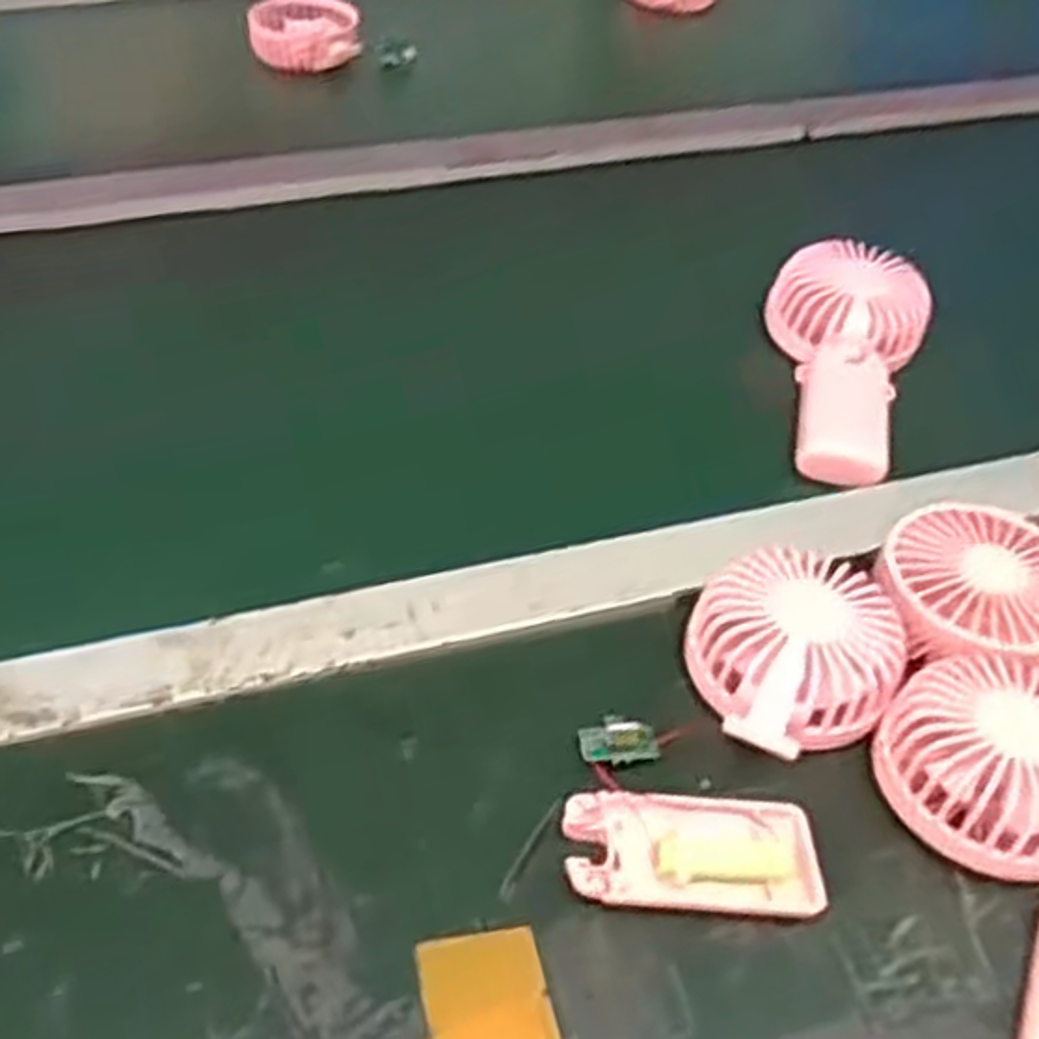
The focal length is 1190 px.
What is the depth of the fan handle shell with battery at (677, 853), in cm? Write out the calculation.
Edges: (563, 861), (825, 881)
Physical span ~ 10.3 cm
Apparent span = sqrt((825 - 563)**2 + (881 - 861)**2) = 263 px
Distance = focal length * physical span / apparent span = 1190 * 10.3 / 263 = 46.6 cm
